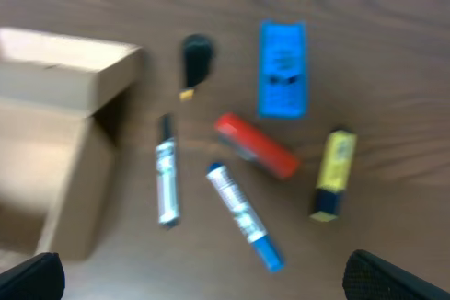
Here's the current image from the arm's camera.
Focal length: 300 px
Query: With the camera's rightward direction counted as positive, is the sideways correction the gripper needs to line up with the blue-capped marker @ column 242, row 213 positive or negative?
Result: Positive.
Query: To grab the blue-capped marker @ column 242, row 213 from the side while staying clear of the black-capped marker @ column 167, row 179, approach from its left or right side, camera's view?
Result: Right.
